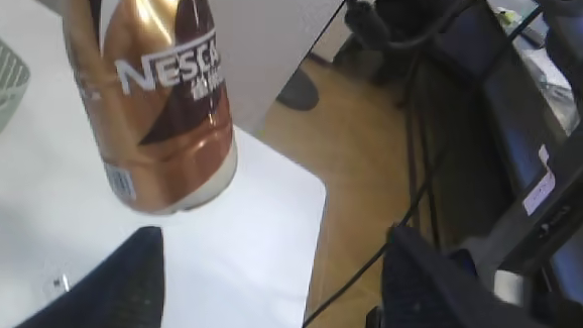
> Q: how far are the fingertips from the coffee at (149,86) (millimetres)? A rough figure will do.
Around 98 mm.
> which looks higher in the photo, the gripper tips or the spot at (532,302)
The gripper tips.
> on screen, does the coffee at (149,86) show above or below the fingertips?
Above.
